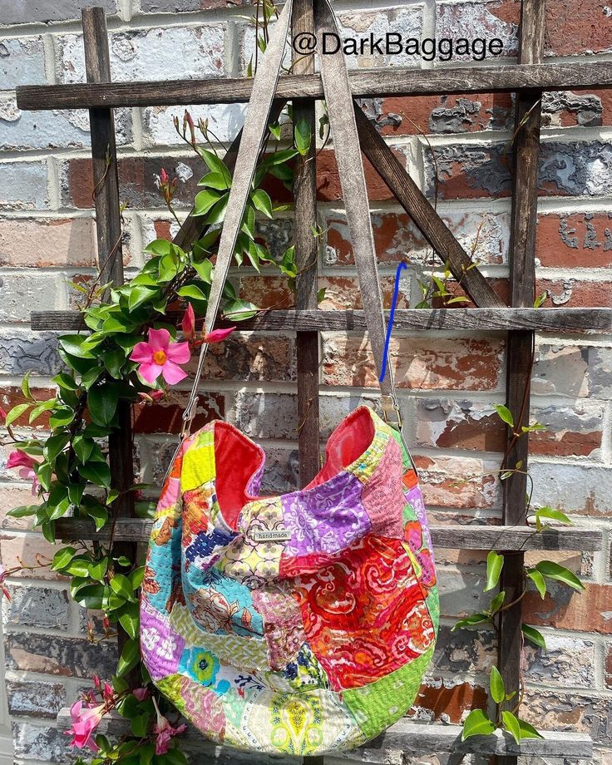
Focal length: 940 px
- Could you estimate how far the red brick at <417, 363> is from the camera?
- 104.9 cm.
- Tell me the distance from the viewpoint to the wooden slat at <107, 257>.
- 105.0 cm.
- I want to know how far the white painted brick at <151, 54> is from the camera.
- 105.4 cm.
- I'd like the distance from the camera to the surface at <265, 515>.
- 90.4 cm.
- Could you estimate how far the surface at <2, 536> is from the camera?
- 117.6 cm.
